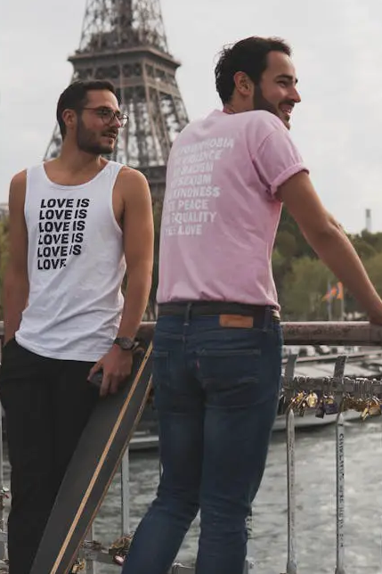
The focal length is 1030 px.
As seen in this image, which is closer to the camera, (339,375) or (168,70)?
(339,375)

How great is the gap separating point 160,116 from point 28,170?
186ft

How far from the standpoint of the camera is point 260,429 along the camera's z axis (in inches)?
114

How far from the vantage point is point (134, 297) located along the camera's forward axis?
3346 millimetres

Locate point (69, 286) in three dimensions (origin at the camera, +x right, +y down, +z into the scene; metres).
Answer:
(-0.40, 0.00, 3.33)

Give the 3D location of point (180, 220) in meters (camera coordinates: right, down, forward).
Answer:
(-0.03, -0.19, 2.94)

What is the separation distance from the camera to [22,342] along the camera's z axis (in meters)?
3.38

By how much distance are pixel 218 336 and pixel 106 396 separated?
0.69 m

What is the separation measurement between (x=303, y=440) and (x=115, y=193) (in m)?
39.7

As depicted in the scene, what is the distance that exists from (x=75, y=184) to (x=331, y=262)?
0.98 meters

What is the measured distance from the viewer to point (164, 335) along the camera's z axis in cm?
297

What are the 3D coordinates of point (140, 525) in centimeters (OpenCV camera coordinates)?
(-15, 70, 301)

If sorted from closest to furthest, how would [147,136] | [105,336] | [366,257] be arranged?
[105,336] < [147,136] < [366,257]

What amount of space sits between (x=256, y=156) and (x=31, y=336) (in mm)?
1020

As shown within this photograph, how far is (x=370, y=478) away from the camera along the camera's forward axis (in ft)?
102

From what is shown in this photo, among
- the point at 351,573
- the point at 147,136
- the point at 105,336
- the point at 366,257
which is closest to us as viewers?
the point at 105,336

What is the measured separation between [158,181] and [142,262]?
5435 centimetres

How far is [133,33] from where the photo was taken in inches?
2424

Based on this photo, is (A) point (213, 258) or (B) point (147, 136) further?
(B) point (147, 136)

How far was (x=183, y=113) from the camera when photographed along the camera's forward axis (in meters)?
59.7

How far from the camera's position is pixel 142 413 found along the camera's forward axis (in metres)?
3.54

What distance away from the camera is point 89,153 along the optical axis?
11.3 ft

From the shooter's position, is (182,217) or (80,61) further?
(80,61)
